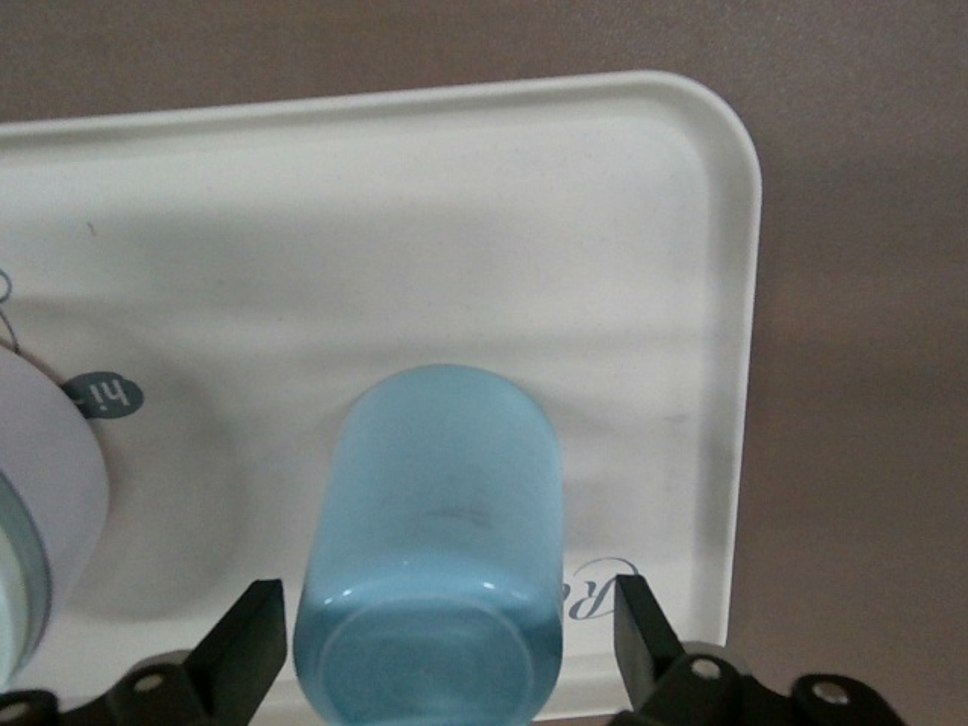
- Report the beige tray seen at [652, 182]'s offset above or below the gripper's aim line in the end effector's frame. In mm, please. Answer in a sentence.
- Moving 114 millimetres up aligns it.
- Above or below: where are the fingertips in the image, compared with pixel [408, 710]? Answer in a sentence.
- The fingertips appear above pixel [408, 710] in the image.
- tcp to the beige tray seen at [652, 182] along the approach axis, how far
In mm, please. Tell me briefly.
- 10 millimetres.
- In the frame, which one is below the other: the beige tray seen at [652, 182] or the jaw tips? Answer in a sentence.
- The jaw tips appear below the beige tray seen at [652, 182] in the frame.
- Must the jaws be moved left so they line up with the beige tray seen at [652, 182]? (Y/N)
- N
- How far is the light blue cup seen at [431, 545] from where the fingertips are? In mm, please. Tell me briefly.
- About 56 millimetres from the light blue cup seen at [431, 545].
